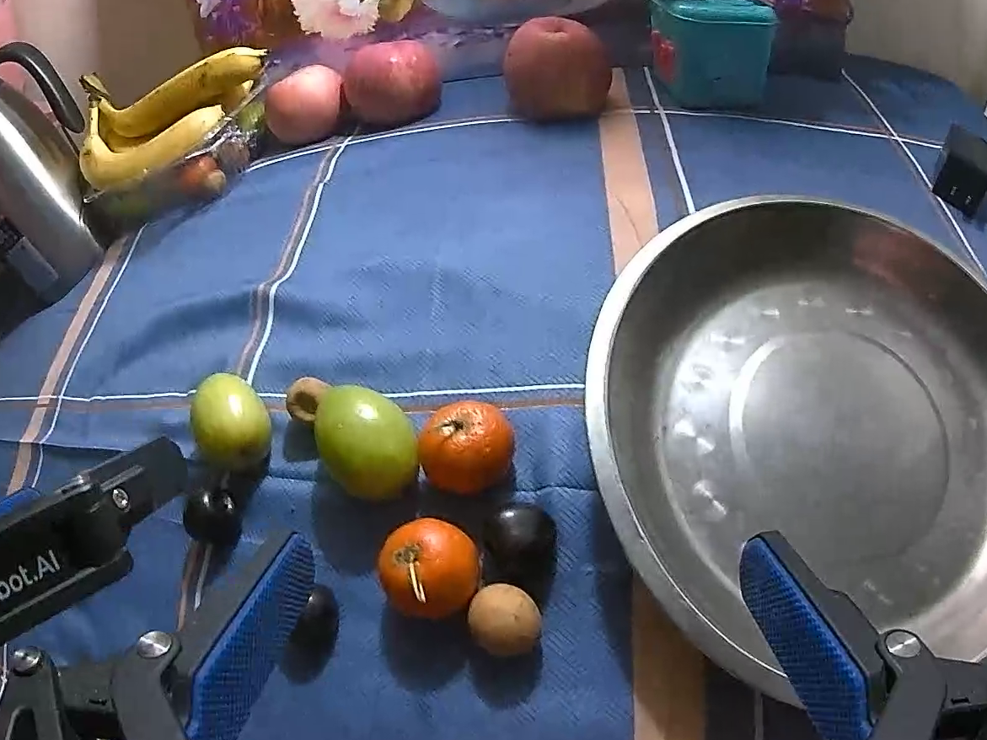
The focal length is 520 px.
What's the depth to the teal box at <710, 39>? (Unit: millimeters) The teal box at <710, 39> sits about 268 millimeters away.
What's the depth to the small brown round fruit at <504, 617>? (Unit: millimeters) The small brown round fruit at <504, 617> sits about 157 millimeters away.
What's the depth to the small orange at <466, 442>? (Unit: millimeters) The small orange at <466, 442> sits about 183 millimeters away.
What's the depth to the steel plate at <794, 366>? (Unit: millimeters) The steel plate at <794, 366> sits about 209 millimeters away.
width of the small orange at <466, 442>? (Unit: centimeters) Something like 3.5 centimeters.
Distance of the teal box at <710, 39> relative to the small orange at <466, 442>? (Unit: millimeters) My estimate is 300 millimeters.
